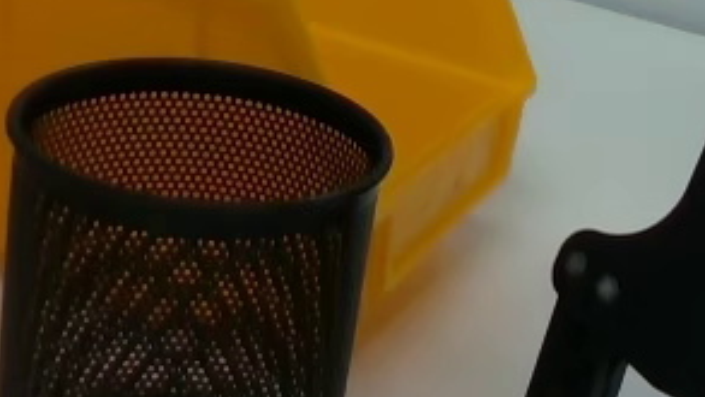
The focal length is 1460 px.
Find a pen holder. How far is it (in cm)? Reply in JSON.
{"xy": [237, 333], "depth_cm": 30.7}
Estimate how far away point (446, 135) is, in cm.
45.6
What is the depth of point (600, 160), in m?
0.626
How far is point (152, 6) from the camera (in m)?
0.403
